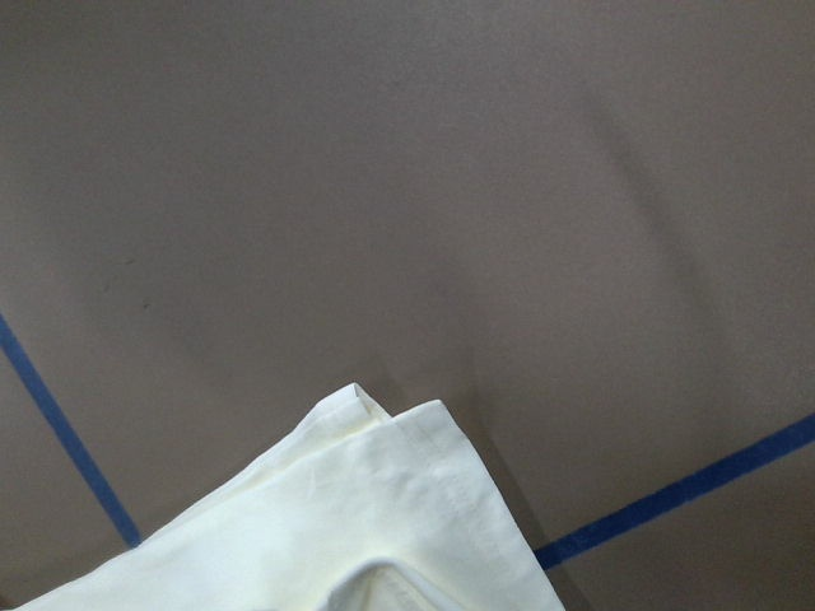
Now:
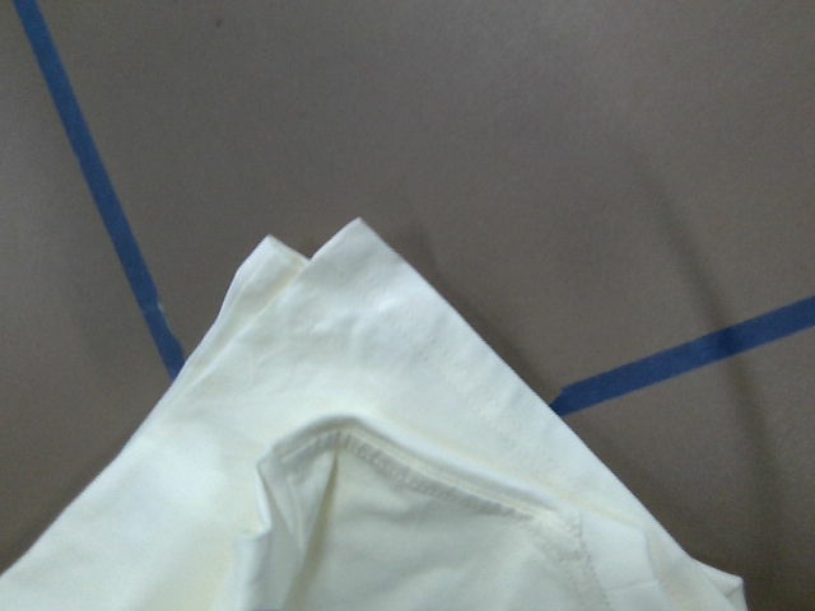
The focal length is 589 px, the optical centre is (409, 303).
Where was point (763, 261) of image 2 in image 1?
[618, 460]
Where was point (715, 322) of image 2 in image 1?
[588, 512]
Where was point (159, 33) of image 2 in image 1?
[99, 322]
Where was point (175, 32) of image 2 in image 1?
[111, 320]
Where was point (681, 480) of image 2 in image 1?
out of view
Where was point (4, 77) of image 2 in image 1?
out of view
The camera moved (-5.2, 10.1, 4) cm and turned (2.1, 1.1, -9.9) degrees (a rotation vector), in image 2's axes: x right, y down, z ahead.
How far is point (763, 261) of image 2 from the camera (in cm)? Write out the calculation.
Same point in image 1: (618, 460)
Lens distortion: small
With the camera's turn undone = (618, 460) rotated by (-2.1, -1.1, 9.9) degrees = (576, 515)
Shift in y = 515 − 261 = 254 px
Pixels from centre = 515 − 303 = 212 px
Depth = (focal length × move down − pixels from centre × move ahead) ÷ shift = (589 × 10.1 − 212 × 4) ÷ 254 = (5948.9 − 848) ÷ 254 = 5100.9 ÷ 254 = 20.1 cm
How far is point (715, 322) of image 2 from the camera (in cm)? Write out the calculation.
Same point in image 1: (588, 512)
Lens distortion: small
With the camera's turn undone = (588, 512) rotated by (-2.1, -1.1, 9.9) degrees = (538, 563)
Shift in y = 563 − 322 = 241 px
Pixels from centre = 563 − 303 = 260 px
Depth = (focal length × move down − pixels from centre × move ahead) ÷ shift = (589 × 10.1 − 260 × 4) ÷ 241 = (5948.9 − 1040) ÷ 241 = 4908.9 ÷ 241 = 20.4 cm
